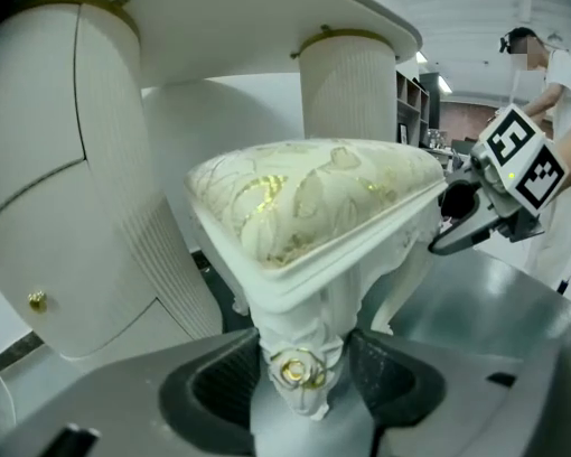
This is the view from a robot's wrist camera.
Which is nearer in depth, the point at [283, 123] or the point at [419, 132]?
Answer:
point at [283, 123]
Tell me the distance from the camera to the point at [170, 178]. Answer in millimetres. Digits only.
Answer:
588
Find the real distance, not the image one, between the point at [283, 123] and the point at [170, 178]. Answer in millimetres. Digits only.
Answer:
508
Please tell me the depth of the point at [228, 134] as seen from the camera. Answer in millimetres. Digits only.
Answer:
624
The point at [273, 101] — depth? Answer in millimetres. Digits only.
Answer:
643
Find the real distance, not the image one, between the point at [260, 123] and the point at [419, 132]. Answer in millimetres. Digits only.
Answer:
1311
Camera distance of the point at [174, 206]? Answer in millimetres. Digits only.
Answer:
629
